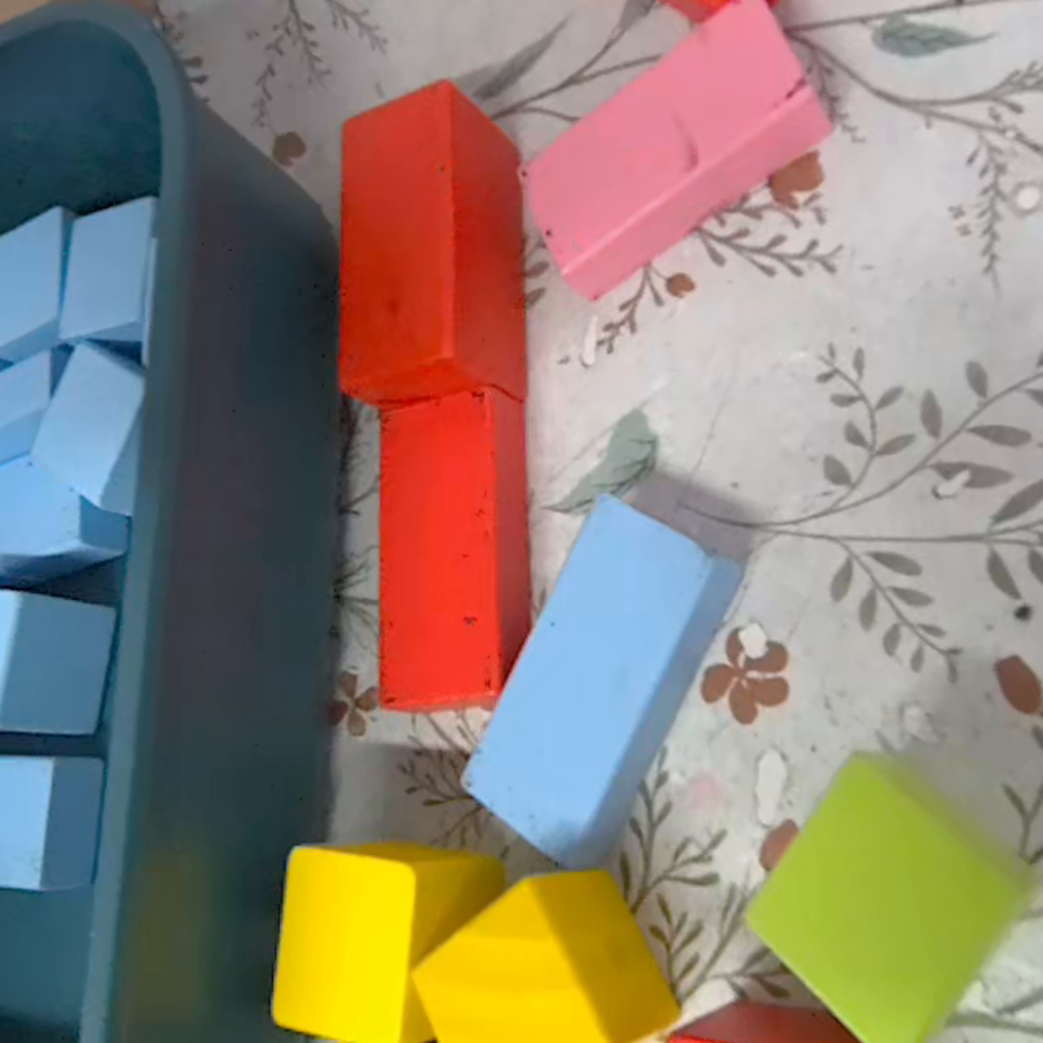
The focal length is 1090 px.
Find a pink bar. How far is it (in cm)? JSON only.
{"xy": [715, 120], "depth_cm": 21.3}
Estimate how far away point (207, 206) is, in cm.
20.8
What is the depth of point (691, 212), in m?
0.223
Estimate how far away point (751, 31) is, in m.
0.214
